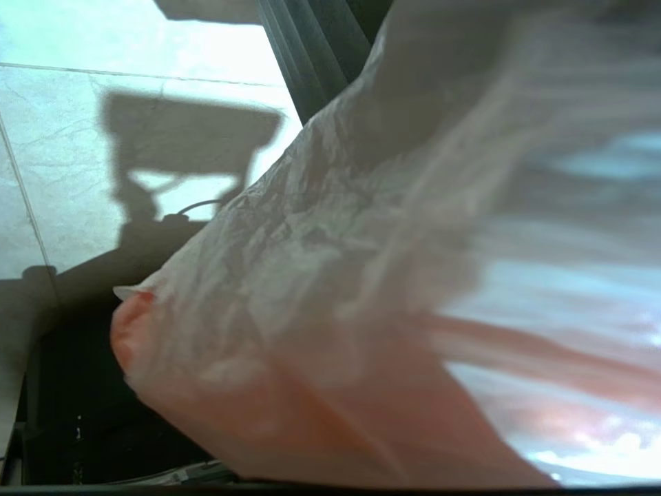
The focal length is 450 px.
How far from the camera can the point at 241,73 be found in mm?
365

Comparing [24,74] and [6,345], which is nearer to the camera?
[24,74]

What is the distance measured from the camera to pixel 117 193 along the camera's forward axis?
421 millimetres

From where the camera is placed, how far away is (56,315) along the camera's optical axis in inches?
21.05

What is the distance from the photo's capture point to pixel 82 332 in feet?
1.61

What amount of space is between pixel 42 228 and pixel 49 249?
35 millimetres

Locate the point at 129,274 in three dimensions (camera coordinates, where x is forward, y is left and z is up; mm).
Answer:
(516, 235, -31)

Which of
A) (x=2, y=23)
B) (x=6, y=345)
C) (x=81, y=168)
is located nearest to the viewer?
(x=2, y=23)

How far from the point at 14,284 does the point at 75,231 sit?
0.360ft

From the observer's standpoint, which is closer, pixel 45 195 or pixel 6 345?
pixel 45 195

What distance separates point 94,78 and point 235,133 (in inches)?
4.85

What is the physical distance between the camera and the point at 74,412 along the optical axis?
1.381 ft

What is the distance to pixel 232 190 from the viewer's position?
1.531 feet

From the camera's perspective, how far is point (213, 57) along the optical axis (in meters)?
0.34

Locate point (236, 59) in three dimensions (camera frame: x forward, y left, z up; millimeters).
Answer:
(353, 75, 149)

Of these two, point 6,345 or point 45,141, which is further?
point 6,345

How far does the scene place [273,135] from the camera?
430 mm

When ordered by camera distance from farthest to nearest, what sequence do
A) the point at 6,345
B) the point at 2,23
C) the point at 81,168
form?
the point at 6,345
the point at 81,168
the point at 2,23

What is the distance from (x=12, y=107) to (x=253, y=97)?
7.11 inches

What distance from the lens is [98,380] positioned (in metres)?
0.44

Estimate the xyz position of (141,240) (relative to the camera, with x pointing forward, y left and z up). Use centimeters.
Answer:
(48.1, 20.6, 0.9)

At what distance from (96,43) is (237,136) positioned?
5.43 inches

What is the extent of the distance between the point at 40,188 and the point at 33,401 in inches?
9.25
